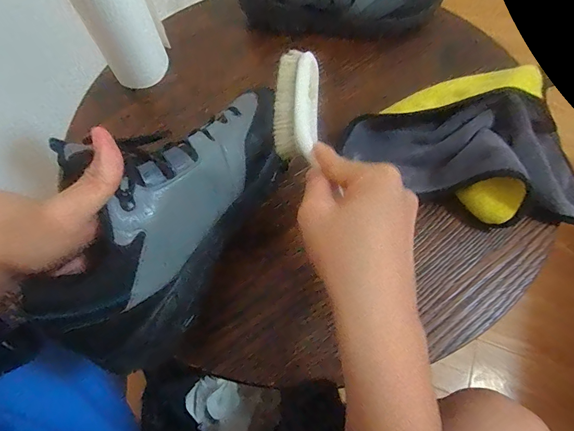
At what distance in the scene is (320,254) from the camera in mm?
210

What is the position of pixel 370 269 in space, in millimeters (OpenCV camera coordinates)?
(48, 32, 201)

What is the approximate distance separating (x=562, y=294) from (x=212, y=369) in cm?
101.4

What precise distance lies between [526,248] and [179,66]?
0.488 metres

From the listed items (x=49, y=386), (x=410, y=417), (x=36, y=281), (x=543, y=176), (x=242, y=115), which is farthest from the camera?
(x=49, y=386)

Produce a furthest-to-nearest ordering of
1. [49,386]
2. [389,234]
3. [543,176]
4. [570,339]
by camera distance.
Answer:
[570,339] → [49,386] → [543,176] → [389,234]

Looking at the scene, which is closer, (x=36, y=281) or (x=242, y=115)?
(x=36, y=281)

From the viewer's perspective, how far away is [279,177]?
0.317 meters

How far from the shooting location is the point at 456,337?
1.008 feet

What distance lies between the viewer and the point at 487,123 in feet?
1.236

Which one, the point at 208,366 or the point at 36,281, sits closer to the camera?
the point at 36,281

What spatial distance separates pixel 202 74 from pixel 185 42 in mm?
78

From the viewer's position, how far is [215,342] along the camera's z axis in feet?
1.061

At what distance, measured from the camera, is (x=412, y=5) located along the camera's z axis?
47.5 cm

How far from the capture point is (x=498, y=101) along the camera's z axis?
37.6 cm

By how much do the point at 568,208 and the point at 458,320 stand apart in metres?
0.158

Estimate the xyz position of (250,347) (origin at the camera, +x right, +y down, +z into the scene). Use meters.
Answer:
(-0.033, 0.123, 0.319)

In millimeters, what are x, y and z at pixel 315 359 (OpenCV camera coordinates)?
(26, 129, 307)

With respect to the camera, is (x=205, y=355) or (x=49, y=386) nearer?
(x=205, y=355)

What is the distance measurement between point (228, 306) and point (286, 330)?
0.199 ft

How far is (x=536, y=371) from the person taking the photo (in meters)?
0.868

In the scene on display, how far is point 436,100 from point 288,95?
0.634 ft

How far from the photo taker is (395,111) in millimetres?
404
